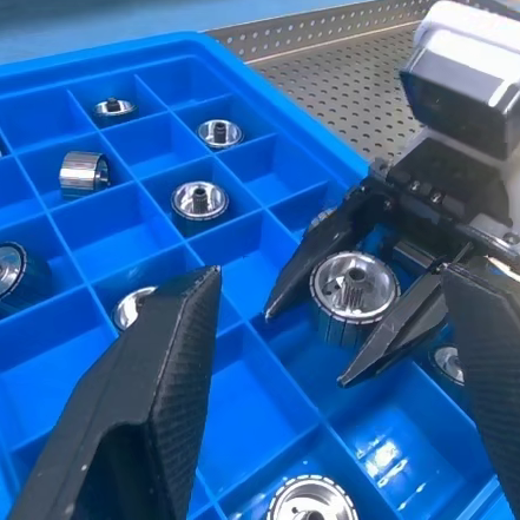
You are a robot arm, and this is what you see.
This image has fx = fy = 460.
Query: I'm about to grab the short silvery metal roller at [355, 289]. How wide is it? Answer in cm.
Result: Approximately 3.2 centimeters
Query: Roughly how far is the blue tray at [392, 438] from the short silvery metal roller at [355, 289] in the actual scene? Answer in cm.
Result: Approximately 8.2 centimeters
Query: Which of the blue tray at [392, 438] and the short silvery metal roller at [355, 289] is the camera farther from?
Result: The blue tray
